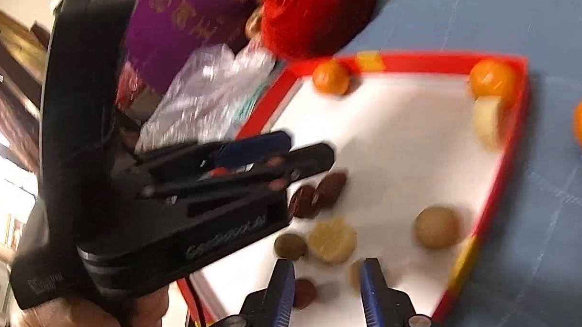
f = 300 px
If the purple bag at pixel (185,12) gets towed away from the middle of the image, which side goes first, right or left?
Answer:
Left.
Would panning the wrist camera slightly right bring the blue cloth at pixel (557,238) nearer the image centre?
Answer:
Yes.
